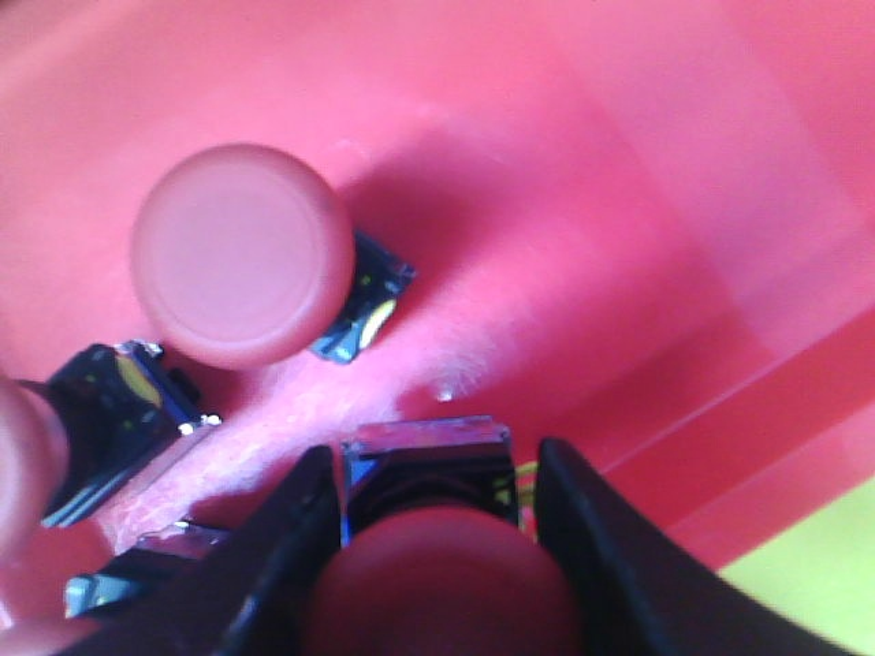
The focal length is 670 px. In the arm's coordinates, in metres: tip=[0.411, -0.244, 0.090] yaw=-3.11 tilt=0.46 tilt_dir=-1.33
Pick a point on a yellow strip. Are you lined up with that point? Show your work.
Yellow strip: at (812, 573)
Where the gripper would land: (450, 496)
Error right in the picture ≈ 0.088 m
Error up in the picture ≈ -0.033 m
Picture right, in the arm's axes = (cos(yaw), sin(yaw)) = (cos(-3.11), sin(-3.11)) = (-1.000, -0.032)
Picture up, in the arm's axes = (-sin(yaw), cos(yaw)) = (0.032, -1.000)
Move = error right × picture right + error up × picture up = 0.088 × (-1.000, -0.032) + (-0.033) × (0.032, -1.000) = (-0.089, 0.030) m
Goal = tip + move = (0.411, -0.244) + (-0.089, 0.030) = (0.322, -0.214) m
Distance to move = √((-0.089)² + 0.030²) = 0.094 m
Lined up (within 0.02 m)? 0.094 ≥ 0.02, so no
